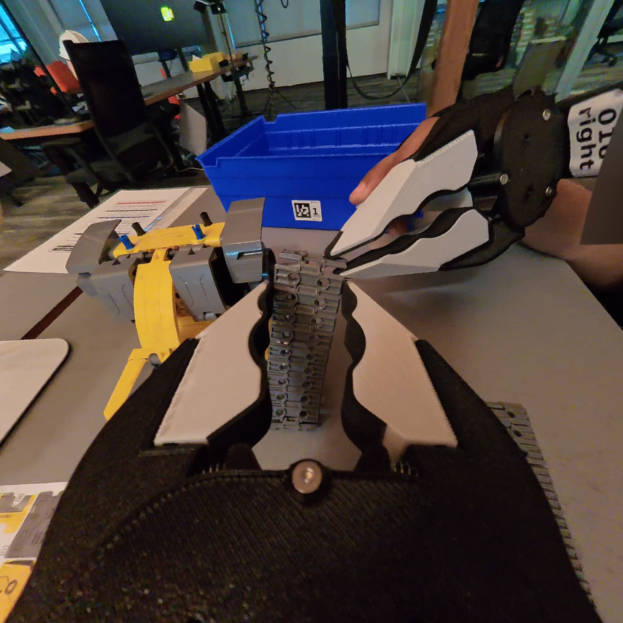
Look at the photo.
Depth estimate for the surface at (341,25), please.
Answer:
1082mm
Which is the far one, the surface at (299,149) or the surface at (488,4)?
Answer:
the surface at (488,4)
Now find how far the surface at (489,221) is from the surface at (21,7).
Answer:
9350mm
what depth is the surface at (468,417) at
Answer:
68mm
